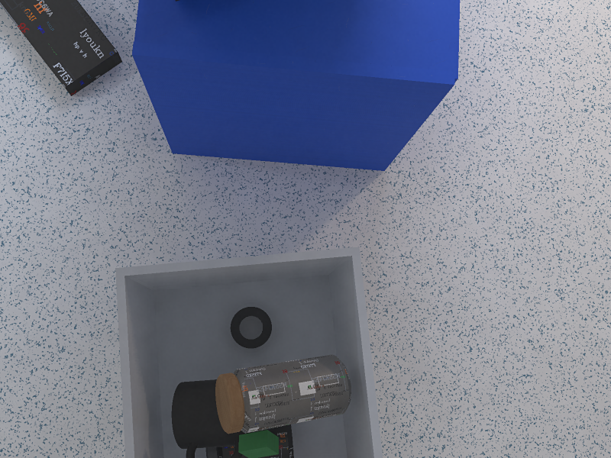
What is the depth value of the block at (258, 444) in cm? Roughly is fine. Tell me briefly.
71 cm from the camera.
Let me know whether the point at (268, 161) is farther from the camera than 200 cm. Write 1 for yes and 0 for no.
0
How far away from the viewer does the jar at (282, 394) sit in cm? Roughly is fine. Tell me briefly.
Around 68 cm.
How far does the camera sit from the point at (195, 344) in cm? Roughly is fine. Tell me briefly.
It's roughly 90 cm from the lens.
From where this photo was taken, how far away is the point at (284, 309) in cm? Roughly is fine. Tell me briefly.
The point at (284, 309) sits about 92 cm away.
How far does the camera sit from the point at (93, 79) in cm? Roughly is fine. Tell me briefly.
I'd say 94 cm.
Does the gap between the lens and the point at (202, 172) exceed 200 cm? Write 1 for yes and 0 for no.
0
